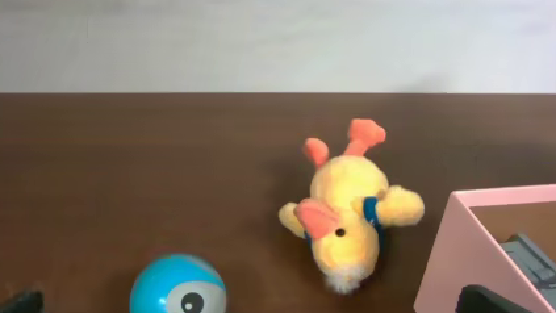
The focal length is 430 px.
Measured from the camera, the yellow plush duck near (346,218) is 12 in away.
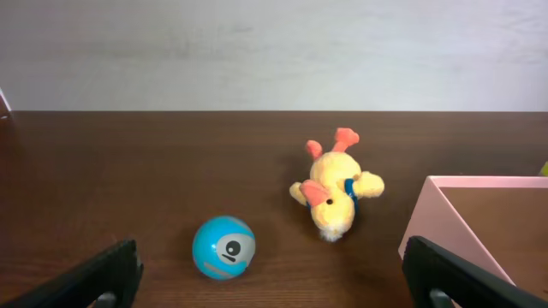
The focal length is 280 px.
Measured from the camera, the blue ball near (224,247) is 9 in away.
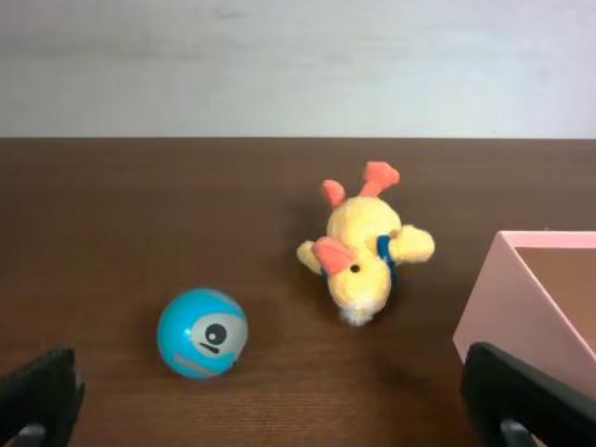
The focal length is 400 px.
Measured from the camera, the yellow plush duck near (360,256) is 12 in away.
